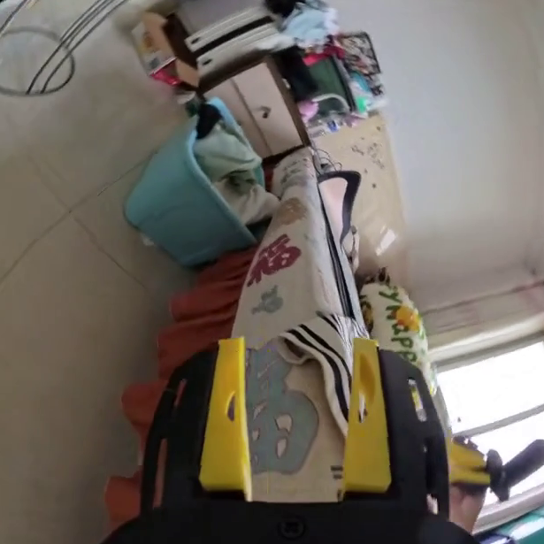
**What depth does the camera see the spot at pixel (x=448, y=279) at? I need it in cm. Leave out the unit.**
247.8

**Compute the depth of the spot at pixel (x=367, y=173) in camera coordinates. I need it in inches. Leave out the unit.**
74.4

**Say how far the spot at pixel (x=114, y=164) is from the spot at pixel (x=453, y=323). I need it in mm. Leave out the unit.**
2852

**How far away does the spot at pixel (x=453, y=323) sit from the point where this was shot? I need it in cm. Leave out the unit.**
207.9

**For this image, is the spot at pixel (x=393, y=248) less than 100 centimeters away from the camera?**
no

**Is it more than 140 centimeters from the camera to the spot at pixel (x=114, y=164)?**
no

